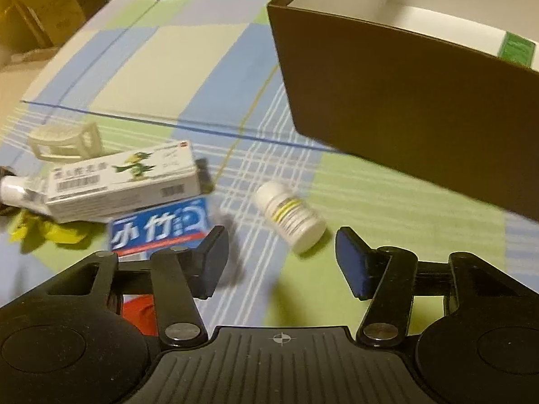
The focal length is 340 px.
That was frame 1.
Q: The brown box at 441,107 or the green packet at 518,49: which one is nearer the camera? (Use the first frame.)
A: the brown box
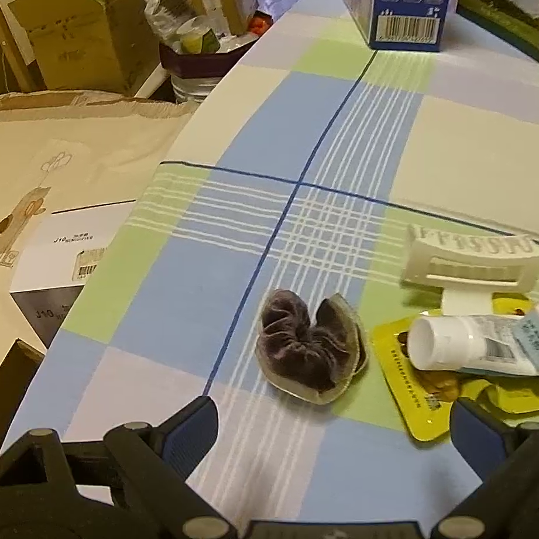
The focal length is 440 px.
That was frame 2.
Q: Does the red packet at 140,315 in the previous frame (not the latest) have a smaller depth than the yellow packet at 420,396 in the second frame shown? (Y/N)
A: Y
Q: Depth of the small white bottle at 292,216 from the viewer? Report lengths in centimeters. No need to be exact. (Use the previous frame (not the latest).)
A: 21 cm
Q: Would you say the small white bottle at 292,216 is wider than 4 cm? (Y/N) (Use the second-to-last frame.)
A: N
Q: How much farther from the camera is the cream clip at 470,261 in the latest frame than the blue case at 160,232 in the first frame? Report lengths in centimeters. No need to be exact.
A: 4 cm
